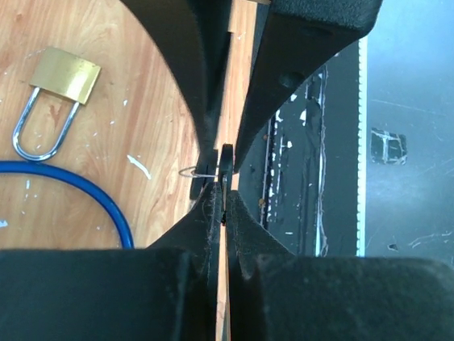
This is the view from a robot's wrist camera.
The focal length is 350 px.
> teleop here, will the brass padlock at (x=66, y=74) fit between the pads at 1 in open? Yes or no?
No.
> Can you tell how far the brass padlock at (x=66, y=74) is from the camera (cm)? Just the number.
35.0
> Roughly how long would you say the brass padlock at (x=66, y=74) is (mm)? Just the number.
114
